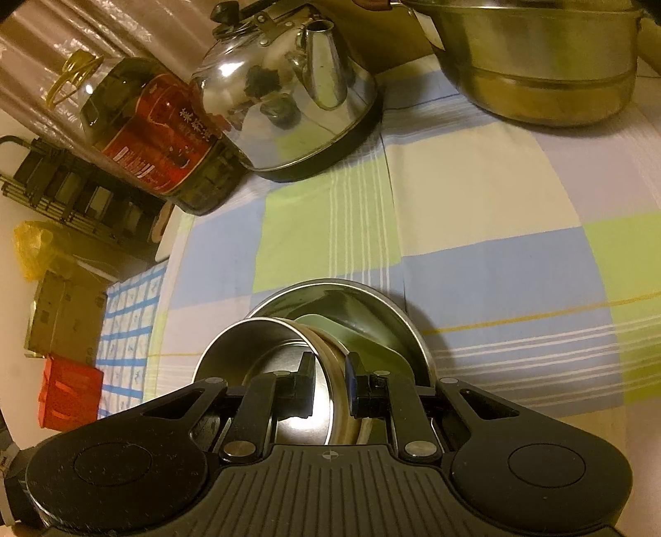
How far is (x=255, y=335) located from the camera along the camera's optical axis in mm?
183

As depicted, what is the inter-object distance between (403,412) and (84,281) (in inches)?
71.67

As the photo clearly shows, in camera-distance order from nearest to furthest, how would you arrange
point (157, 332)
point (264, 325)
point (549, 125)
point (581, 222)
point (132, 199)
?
point (264, 325), point (581, 222), point (549, 125), point (157, 332), point (132, 199)

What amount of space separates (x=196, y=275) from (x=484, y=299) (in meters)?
0.38

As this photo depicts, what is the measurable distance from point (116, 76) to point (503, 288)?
50.6 centimetres

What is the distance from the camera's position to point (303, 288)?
0.28m

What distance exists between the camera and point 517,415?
6.5 cm

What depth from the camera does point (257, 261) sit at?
1.222 ft

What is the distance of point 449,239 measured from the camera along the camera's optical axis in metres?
0.26

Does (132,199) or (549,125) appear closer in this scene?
(549,125)

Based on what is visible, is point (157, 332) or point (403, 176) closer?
point (403, 176)

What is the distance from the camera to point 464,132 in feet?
0.95

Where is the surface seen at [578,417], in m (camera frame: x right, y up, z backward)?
(0.175, -0.092, -0.148)

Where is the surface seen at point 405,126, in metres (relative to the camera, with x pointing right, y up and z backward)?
(0.094, 0.195, -0.334)

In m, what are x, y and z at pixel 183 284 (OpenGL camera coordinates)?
(-0.225, 0.002, -0.440)

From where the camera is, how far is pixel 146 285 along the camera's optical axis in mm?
1109

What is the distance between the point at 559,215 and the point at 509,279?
0.08 metres

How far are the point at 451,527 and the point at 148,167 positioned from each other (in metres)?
0.49

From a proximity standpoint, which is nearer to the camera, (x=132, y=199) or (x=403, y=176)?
(x=403, y=176)

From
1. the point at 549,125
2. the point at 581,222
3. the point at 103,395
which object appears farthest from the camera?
the point at 103,395

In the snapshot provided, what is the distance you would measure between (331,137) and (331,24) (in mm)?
160

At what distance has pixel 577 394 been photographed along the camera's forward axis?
0.15 m

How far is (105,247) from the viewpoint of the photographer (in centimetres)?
163.0
